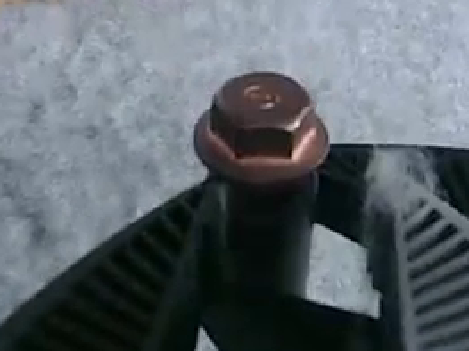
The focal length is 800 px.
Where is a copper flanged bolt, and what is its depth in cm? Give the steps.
Location: (263, 136)
Opposite edges: (195, 129), (325, 129)
Apparent span = 325 − 195 = 130 px
Actual span ≈ 2.0 cm
Depth = focal length × actual span ÷ apparent span = 800 × 2.0 ÷ 130 = 12.3 cm
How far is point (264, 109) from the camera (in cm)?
12.2
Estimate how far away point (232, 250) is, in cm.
12.8
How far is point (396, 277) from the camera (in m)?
0.105
